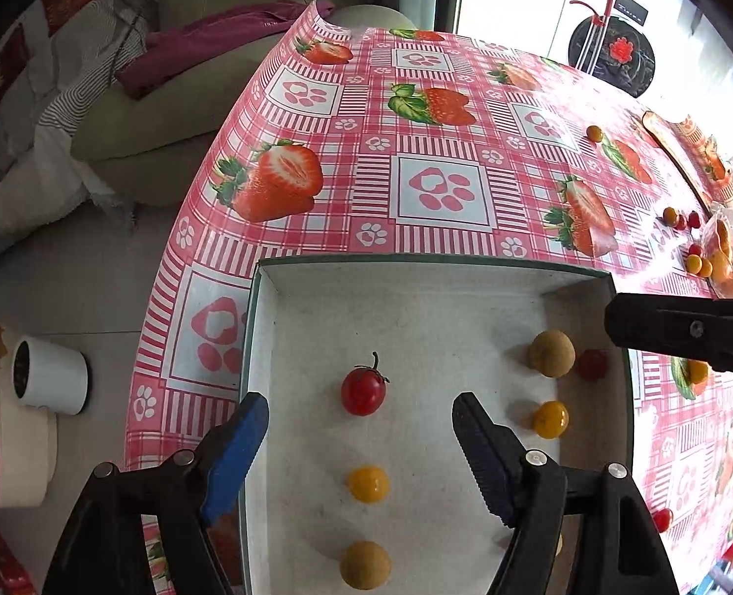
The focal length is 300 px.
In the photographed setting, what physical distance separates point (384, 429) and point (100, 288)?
47.83 inches

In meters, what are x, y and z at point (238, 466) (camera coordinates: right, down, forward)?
(-0.039, 0.051, 0.076)

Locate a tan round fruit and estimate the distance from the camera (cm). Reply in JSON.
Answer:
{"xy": [550, 353], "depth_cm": 14.1}

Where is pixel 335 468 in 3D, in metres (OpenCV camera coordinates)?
(-0.016, 0.089, 0.139)

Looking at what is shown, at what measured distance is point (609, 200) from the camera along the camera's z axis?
213 millimetres

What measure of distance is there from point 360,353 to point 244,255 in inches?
3.78

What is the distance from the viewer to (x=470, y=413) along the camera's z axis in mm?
94

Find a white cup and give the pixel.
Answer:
[49, 381]

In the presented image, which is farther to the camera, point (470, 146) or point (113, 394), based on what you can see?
point (113, 394)

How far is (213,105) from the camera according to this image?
54.5cm

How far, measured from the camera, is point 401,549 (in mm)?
120

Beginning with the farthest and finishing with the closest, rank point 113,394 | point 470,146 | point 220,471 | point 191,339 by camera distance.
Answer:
point 113,394
point 470,146
point 191,339
point 220,471

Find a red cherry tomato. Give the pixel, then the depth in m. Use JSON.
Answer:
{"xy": [363, 391], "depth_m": 0.137}

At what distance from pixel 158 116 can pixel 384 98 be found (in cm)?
64.6

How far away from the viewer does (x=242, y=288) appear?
0.176m

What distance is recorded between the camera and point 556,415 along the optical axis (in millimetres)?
129

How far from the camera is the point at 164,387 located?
129 millimetres

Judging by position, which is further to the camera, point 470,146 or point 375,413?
point 470,146

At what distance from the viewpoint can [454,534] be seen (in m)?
0.122

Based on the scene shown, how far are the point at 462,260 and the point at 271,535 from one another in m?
0.182

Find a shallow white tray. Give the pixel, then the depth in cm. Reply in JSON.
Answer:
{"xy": [406, 268], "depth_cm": 15.5}
